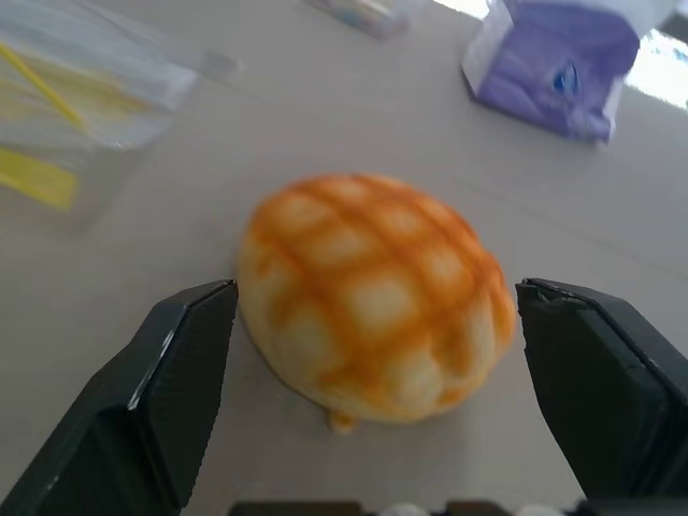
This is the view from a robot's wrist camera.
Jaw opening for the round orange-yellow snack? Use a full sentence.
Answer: The round orange-yellow snack is approximately 7.9 cm in width.
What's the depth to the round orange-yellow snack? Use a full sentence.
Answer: The depth of the round orange-yellow snack is 11.3 cm.
